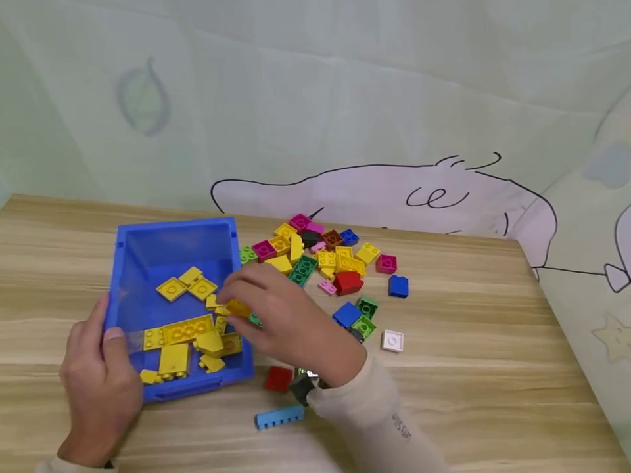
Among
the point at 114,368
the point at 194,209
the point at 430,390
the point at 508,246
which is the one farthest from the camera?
the point at 508,246

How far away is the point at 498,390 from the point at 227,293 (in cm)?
45.3

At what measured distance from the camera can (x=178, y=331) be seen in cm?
45.5

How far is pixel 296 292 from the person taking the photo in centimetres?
31.0

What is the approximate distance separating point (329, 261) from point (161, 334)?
0.280m

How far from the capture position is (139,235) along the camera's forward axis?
48.4 cm

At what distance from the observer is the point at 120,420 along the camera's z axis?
0.323 meters

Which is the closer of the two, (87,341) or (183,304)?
(87,341)

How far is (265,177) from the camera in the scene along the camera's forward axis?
1.784ft

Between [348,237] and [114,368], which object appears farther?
[348,237]

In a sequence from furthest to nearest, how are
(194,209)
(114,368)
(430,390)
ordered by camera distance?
(194,209), (430,390), (114,368)

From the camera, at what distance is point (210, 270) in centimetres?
53.4

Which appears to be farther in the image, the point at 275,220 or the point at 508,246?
the point at 508,246

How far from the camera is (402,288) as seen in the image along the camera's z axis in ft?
1.867

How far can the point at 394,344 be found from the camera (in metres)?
0.503

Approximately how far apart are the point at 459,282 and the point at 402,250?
0.126m

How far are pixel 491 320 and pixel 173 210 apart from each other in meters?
0.608

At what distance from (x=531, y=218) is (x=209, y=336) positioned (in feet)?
2.163

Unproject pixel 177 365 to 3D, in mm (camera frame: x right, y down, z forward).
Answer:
(-174, 181, 414)

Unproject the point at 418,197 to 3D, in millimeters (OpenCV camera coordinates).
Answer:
(195, -83, 597)

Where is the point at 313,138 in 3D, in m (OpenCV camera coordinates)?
(-0.002, -0.164, 0.484)

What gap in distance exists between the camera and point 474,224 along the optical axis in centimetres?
66.1

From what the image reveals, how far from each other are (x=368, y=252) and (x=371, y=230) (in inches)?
3.08
